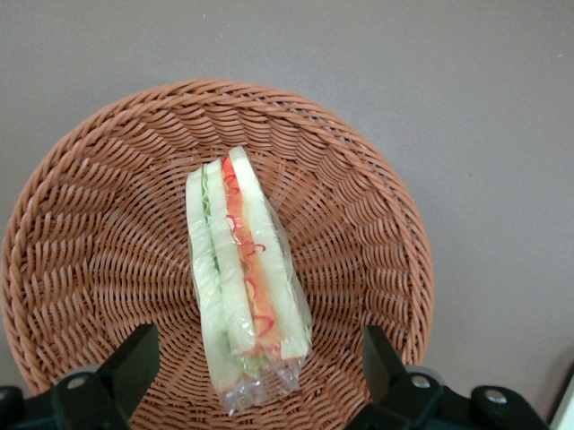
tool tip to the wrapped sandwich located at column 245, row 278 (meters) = 0.030
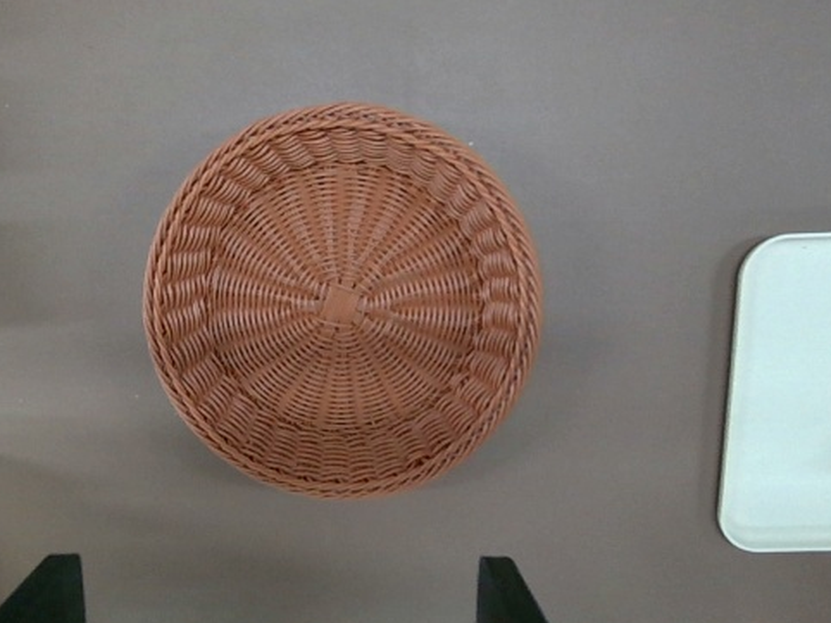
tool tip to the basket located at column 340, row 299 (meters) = 0.382
